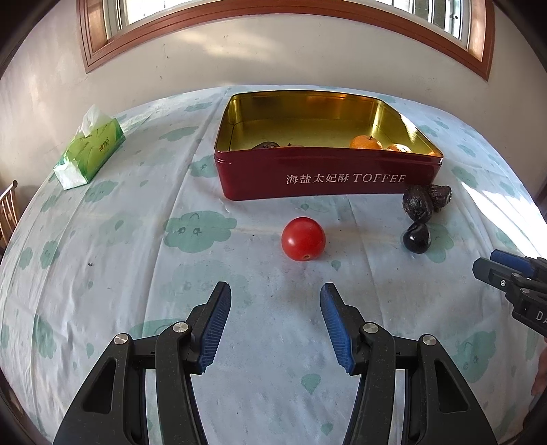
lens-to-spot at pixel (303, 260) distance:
143 millimetres
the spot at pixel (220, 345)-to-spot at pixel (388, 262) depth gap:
32 millimetres
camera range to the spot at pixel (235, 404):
93 millimetres
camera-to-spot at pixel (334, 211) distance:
181 millimetres
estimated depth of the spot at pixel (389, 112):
247 millimetres
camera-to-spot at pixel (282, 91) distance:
260 millimetres
